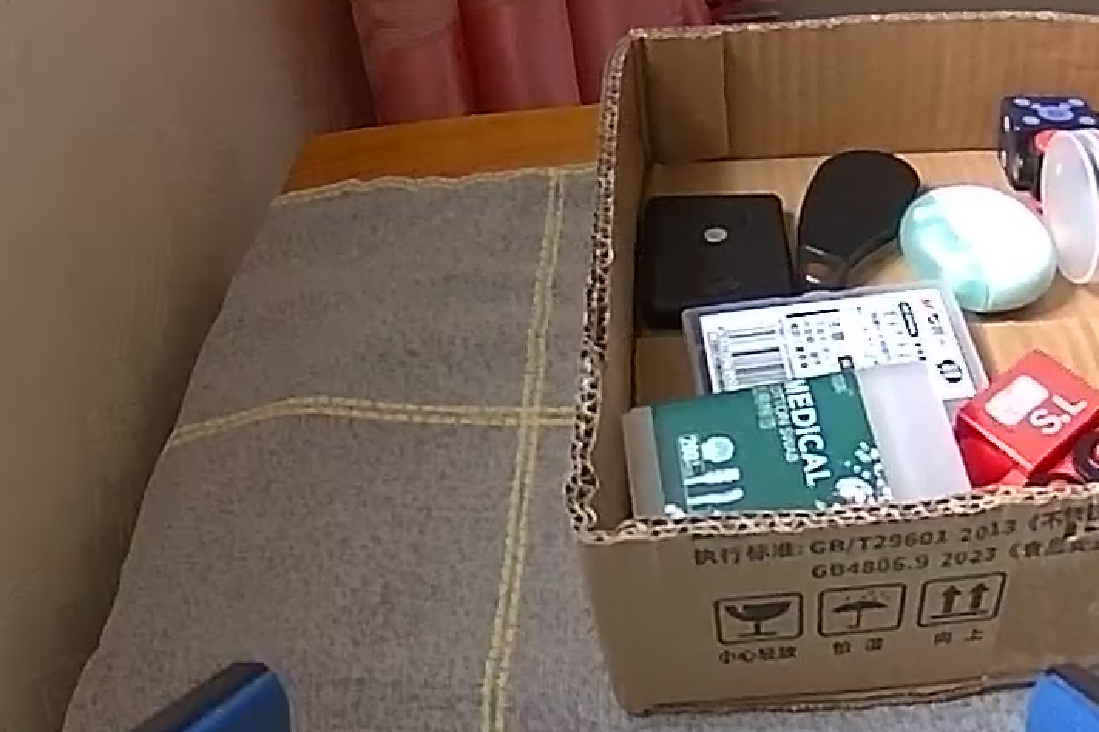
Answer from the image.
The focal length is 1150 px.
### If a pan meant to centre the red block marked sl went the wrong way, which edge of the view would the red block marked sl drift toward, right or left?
right

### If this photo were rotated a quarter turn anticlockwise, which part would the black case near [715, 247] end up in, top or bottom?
top

